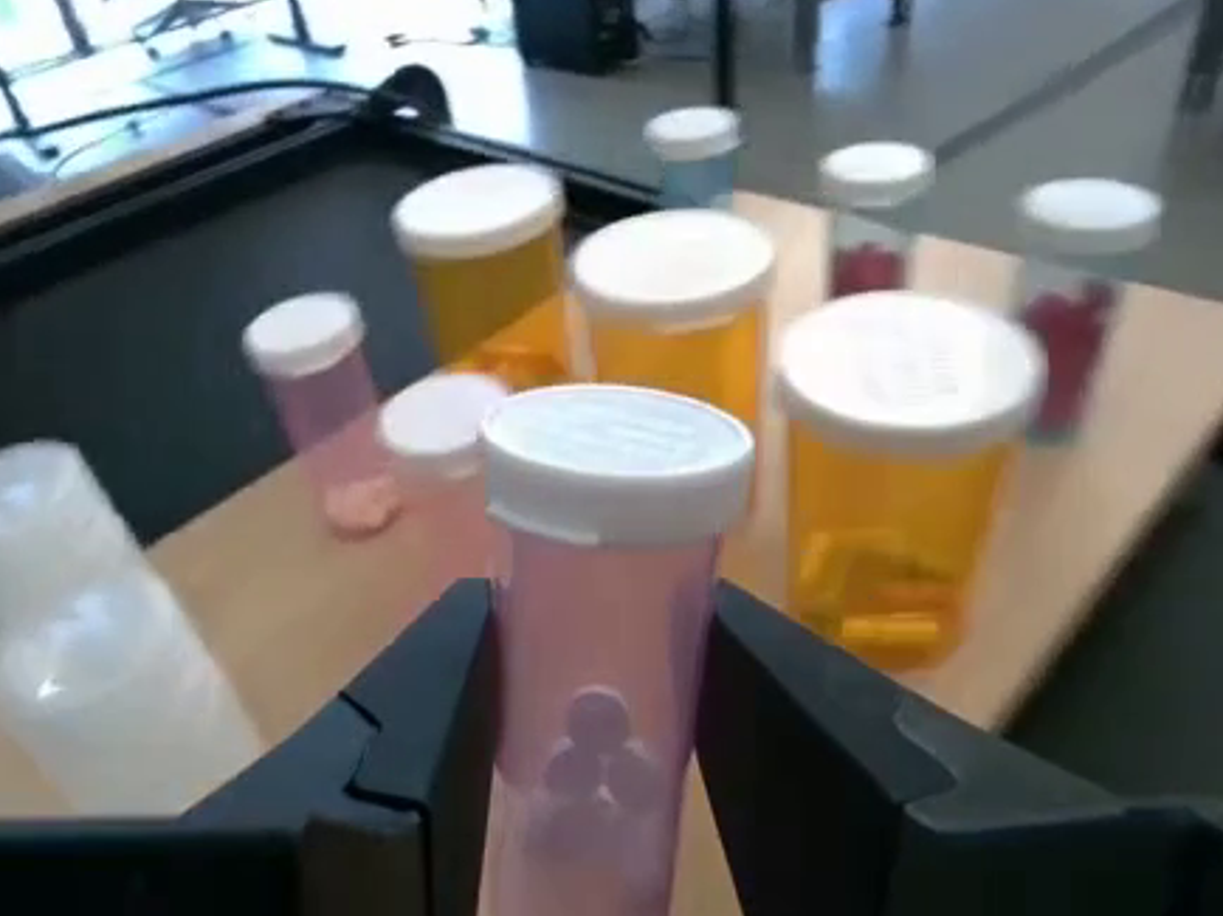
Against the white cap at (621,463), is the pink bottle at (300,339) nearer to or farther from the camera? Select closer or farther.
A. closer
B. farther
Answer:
B. farther
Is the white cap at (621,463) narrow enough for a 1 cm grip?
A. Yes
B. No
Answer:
B. No
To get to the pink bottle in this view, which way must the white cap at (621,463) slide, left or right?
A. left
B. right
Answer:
A. left
